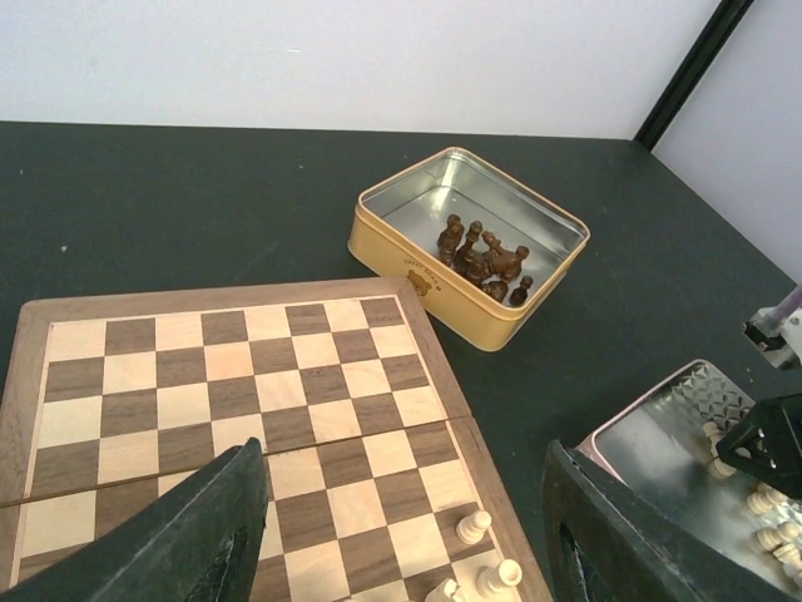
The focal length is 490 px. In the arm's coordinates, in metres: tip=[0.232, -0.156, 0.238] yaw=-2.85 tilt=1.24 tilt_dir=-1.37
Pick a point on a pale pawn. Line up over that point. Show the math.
Pale pawn: at (474, 526)
Where the gripper would land: below the image
Offset right in the image ≈ 0.087 m
Offset up in the image ≈ 0.064 m
Image right, in the arm's axes = (cos(yaw), sin(yaw)) = (cos(-2.85), sin(-2.85)) = (-0.958, -0.287)
Image up, in the arm's axes = (-sin(yaw), cos(yaw)) = (0.287, -0.958)
Move = offset right * image right + offset up * image up = 0.087 * (-0.958, -0.287) + 0.064 * (0.287, -0.958) = (-0.065, -0.086) m
New position = tip + move = (0.232, -0.156) + (-0.065, -0.086) = (0.167, -0.242) m
Length of the move = sqrt((-0.065)^2 + (-0.086)^2) = 0.108 m
Lined up before moving (within 0.02 m)? 0.108 >= 0.02, so no
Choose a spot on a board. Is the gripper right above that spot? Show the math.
Board: at (132, 388)
Where the gripper would land: below the image
Offset right in the image ≈ -0.129 m
Offset up in the image ≈ 0.134 m
Image right, in the arm's axes = (cos(yaw), sin(yaw)) = (cos(-2.85), sin(-2.85)) = (-0.958, -0.287)
Image up, in the arm's axes = (-sin(yaw), cos(yaw)) = (0.287, -0.958)
Move = offset right * image right + offset up * image up = -0.129 * (-0.958, -0.287) + 0.134 * (0.287, -0.958) = (0.162, -0.091) m
New position = tip + move = (0.232, -0.156) + (0.162, -0.091) = (0.394, -0.247) m
Length of the move = sqrt(0.162^2 + (-0.091)^2) = 0.186 m
Lined up (within 0.02 m)? 0.186 >= 0.02, so no
